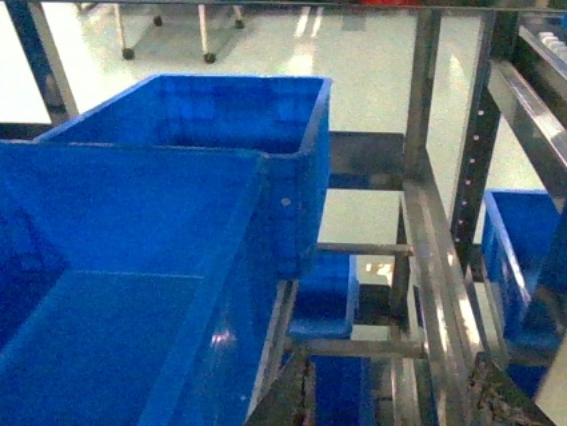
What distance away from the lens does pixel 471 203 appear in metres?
0.979

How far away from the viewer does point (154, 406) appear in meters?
0.278

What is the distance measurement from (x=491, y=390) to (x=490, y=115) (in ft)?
2.869

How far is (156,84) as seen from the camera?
38.58 inches

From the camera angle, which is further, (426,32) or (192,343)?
(426,32)

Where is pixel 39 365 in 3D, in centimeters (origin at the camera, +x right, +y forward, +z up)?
(-23.6, 53.6, -14.9)

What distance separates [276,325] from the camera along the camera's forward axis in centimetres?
60.1

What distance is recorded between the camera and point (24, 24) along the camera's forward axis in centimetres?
93.3

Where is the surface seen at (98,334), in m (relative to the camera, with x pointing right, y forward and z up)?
(-0.192, 0.570, -0.127)

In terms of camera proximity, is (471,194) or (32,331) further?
(471,194)

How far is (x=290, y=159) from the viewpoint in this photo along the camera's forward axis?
0.570 metres

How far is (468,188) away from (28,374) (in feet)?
2.466

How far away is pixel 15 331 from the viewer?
57.8cm

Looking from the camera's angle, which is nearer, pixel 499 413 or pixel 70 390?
pixel 499 413

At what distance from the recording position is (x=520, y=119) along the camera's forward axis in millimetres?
642

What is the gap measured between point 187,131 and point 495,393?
98.2cm

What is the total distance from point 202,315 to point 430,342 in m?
0.325

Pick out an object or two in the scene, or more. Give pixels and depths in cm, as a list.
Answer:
- steel shelf (438,302): 63.3 cm
